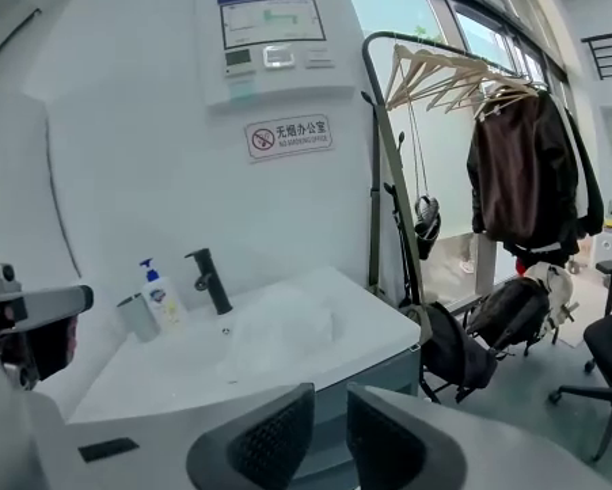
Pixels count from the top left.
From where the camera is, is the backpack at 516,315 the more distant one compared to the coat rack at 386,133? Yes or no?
Yes.
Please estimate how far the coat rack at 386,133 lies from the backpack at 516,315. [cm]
106.9
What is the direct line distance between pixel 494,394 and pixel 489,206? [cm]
95.6
